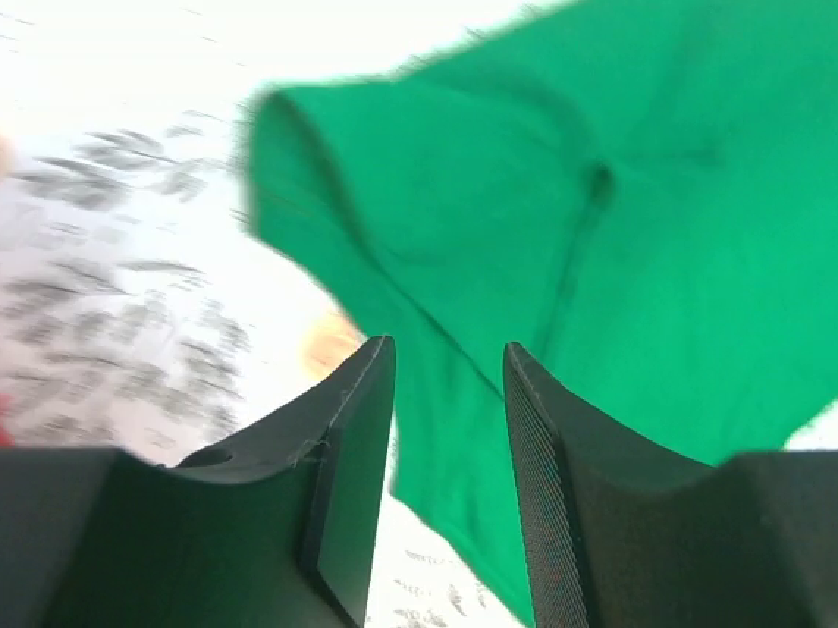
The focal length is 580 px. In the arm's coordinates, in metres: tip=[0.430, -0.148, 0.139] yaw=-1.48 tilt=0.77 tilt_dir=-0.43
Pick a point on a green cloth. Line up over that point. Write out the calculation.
Green cloth: at (664, 187)
Spot straight below the gripper: (333, 266)
Gap right in the picture ≈ 0.187 m
Gap up in the picture ≈ 0.030 m
Picture right, in the arm's axes = (cos(yaw), sin(yaw)) = (cos(-1.48), sin(-1.48)) = (0.091, -0.996)
Picture up, in the arm's axes = (-sin(yaw), cos(yaw)) = (0.996, 0.091)
Move = gap right * picture right + gap up * picture up = 0.187 * (0.091, -0.996) + 0.030 * (0.996, 0.091) = (0.047, -0.184) m
Goal = tip + move = (0.430, -0.148) + (0.047, -0.184) = (0.477, -0.332) m
Length of the move = sqrt(0.047^2 + (-0.184)^2) = 0.190 m
Lined up before the move (within 0.02 m)? 0.190 >= 0.02, so no
